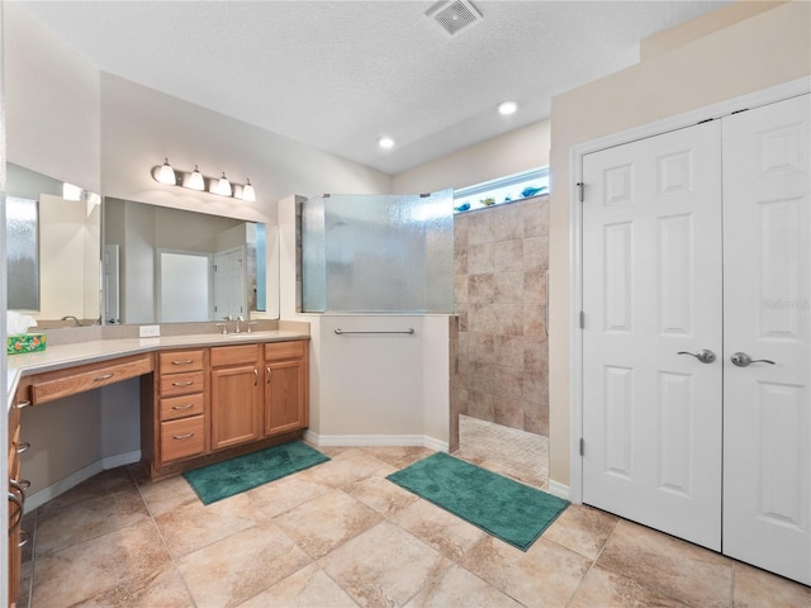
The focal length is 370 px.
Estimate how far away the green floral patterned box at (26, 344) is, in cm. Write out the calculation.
Endpoints: (6, 345), (46, 341)
True size ≈ 22.4 cm
Size in pixels = √((46 - 6)² + (345 - 341)²) = 40 px
Depth = focal length · true size / size in pixels = 370 · 22.4 / 40 = 207.2 cm
